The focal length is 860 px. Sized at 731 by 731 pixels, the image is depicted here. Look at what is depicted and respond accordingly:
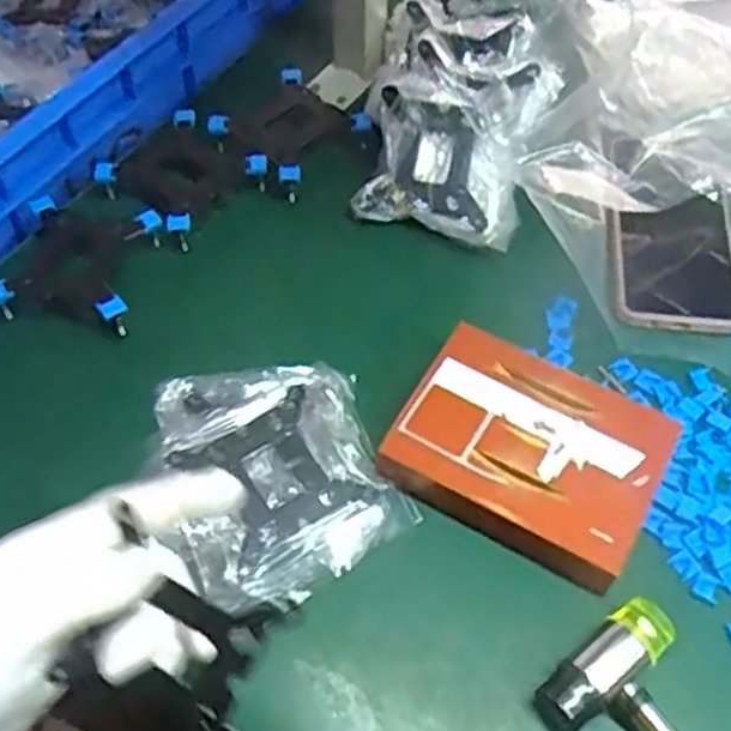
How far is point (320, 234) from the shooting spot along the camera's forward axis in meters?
0.60

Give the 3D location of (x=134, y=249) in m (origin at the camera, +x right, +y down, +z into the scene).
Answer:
(-0.153, -0.077, 0.568)

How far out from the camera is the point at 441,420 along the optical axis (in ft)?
1.56

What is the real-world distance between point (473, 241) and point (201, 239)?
0.604 ft

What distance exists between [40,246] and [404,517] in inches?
11.96

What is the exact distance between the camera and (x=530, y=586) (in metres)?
0.45

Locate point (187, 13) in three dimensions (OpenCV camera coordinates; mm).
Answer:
(-133, -263, 640)

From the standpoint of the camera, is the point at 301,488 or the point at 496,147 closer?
the point at 301,488

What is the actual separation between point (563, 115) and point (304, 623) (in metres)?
0.36

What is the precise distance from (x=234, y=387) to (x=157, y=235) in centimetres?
12.9

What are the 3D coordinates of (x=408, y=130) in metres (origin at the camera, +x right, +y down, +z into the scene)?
(0.029, -0.158, 0.574)

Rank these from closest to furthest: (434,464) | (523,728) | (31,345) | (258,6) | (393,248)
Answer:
1. (523,728)
2. (434,464)
3. (31,345)
4. (393,248)
5. (258,6)

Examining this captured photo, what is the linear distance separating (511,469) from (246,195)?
0.896 ft

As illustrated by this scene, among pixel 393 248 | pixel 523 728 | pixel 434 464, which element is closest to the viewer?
pixel 523 728

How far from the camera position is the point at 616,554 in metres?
0.43

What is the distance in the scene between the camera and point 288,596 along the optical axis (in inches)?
17.39

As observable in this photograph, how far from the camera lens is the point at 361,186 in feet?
1.97

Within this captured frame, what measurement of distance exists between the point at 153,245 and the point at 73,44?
0.935ft

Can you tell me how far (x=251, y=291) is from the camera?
58.4 cm

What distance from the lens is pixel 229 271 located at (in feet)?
1.92

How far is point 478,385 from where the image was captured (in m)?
0.48

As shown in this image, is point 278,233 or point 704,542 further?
point 278,233

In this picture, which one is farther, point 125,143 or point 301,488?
point 125,143
